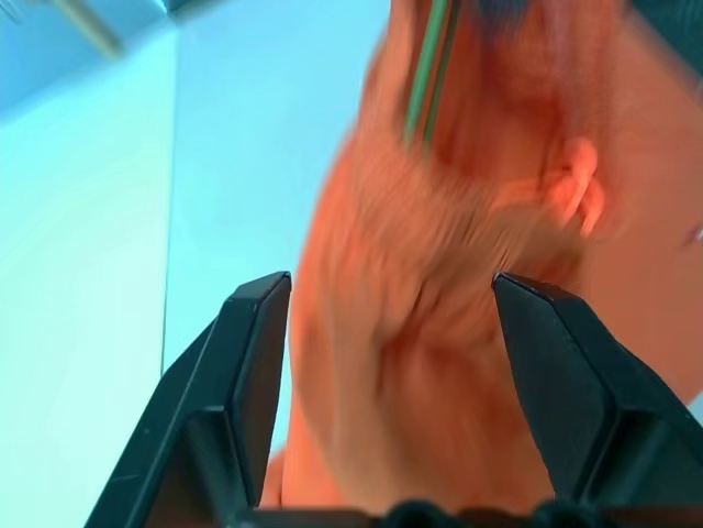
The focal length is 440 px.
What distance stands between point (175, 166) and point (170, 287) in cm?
15.5

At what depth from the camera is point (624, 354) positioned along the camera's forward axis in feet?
0.232

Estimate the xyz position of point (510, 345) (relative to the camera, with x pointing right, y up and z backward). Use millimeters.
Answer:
(35, -18, -96)

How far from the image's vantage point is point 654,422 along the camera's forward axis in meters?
0.062

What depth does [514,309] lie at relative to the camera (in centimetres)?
9.5

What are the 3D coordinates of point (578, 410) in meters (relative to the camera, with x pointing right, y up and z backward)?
(0.038, -0.024, -0.071)

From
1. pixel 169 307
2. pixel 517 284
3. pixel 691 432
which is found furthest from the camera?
pixel 169 307

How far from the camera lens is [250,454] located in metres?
0.070

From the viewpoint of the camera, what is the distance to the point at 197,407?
62 millimetres

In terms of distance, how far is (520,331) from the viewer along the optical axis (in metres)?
0.092

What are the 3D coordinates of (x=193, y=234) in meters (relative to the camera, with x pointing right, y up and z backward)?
(-0.149, 0.027, -0.413)

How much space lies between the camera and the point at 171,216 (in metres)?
0.440

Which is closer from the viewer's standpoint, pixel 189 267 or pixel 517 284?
pixel 517 284

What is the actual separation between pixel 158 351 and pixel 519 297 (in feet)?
1.132

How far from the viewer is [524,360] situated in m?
0.089

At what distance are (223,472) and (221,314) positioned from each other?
2.6 centimetres

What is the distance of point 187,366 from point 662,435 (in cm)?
7.2

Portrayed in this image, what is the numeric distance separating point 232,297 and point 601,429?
67 mm

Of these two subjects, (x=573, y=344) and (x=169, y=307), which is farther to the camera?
(x=169, y=307)

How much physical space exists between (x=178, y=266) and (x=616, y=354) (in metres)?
0.389

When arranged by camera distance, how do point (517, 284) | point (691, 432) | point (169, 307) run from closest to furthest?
point (691, 432)
point (517, 284)
point (169, 307)

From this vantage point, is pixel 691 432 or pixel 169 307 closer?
pixel 691 432

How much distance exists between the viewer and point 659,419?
0.201 ft
